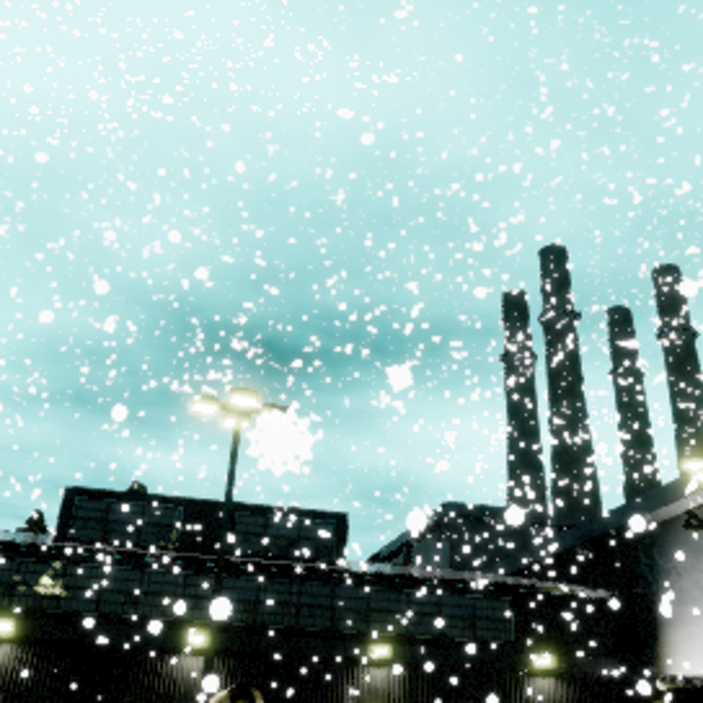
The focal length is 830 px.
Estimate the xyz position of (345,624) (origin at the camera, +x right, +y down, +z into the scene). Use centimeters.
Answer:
(-15, 908, 2997)

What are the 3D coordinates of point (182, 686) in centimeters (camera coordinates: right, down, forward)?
(-527, 1030, 2805)

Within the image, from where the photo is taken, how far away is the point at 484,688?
3008 centimetres

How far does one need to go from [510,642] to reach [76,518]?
1642 centimetres

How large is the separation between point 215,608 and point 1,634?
25089 millimetres

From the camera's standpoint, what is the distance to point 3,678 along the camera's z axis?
27.0 metres

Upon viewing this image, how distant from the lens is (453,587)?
31.1 metres

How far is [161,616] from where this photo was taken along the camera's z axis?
94.4ft

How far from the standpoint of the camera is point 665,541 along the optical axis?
103 feet

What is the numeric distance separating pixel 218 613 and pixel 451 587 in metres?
26.9

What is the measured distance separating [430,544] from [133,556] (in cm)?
3292

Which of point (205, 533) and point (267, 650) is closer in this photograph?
point (267, 650)

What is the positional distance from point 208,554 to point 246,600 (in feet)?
12.0

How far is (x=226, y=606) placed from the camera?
5.48 metres

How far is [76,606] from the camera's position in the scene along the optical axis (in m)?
28.3

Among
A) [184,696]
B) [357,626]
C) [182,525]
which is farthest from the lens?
[182,525]

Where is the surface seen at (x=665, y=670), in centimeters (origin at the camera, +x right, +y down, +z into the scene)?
(1109, 1095, 3071)

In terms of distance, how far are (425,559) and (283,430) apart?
5913 cm

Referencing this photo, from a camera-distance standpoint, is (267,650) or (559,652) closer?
(267,650)

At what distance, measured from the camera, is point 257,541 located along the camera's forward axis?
33.3 metres

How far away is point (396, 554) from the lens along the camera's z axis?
65594 millimetres

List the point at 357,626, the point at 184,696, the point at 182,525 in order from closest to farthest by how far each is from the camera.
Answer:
the point at 184,696
the point at 357,626
the point at 182,525

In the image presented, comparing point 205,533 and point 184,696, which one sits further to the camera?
point 205,533
